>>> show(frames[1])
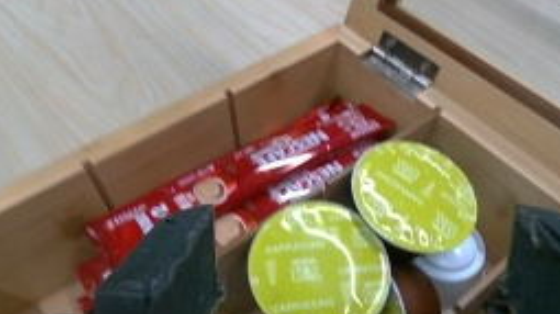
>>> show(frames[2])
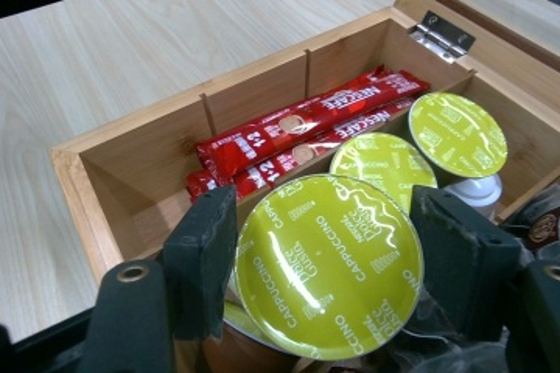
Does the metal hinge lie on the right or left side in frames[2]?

right

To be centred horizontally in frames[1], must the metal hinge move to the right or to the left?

left

